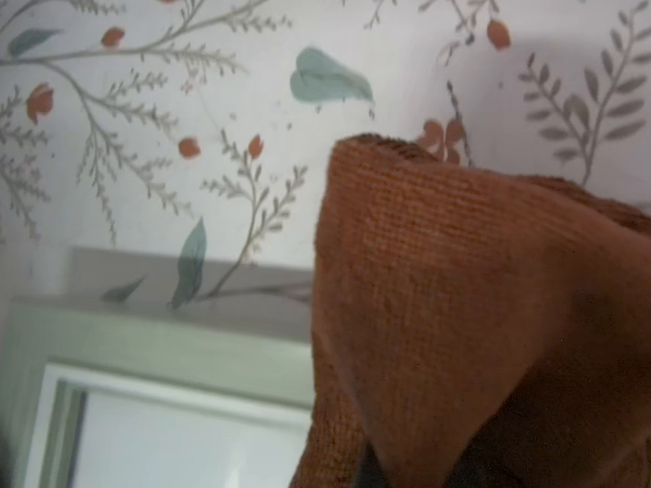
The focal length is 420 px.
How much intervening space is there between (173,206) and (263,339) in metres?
0.061

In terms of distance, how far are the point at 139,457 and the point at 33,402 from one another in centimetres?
3.7

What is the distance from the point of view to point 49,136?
20.1 cm

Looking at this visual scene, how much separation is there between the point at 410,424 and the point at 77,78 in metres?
0.193

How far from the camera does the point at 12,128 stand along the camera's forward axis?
0.211m

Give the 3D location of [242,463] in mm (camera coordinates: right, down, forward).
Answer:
(-24, 64, 149)

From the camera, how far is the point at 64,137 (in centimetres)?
19.7

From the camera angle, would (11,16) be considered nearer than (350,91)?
No

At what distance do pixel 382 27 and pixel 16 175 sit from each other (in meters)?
0.166

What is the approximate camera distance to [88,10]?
19.7cm

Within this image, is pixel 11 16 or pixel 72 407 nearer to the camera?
pixel 72 407

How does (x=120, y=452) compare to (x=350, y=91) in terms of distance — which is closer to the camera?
(x=350, y=91)

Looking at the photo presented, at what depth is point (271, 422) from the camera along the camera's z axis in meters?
0.144

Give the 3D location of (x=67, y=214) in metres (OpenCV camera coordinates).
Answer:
(-0.098, -0.012, 0.192)

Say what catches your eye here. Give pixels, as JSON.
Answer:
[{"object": "brown cloth", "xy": [473, 288]}]

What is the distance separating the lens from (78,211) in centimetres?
19.0

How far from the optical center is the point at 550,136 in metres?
0.111

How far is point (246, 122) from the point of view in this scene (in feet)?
0.518
